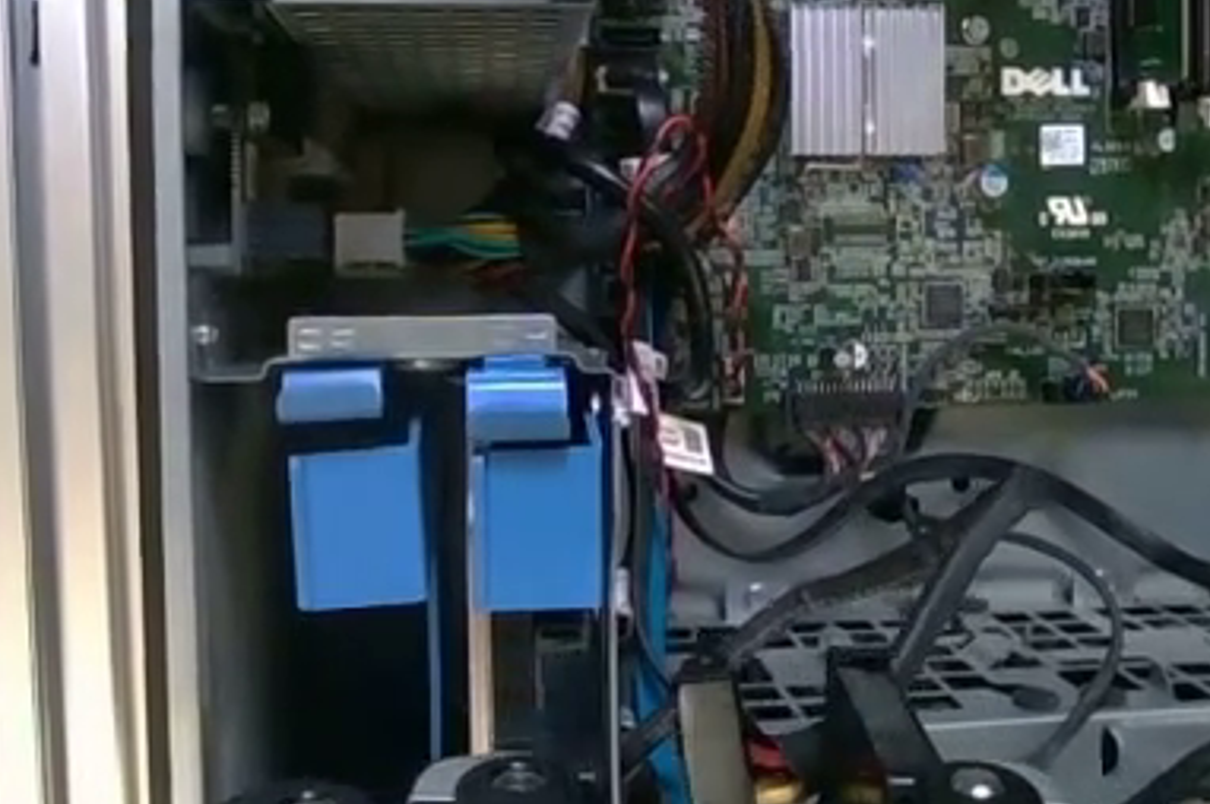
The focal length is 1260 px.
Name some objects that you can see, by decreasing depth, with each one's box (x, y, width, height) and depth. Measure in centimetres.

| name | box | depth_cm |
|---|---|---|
| black cable | [621, 506, 355, 266] | 36.2 |
| black cable | [1004, 532, 124, 237] | 28.5 |

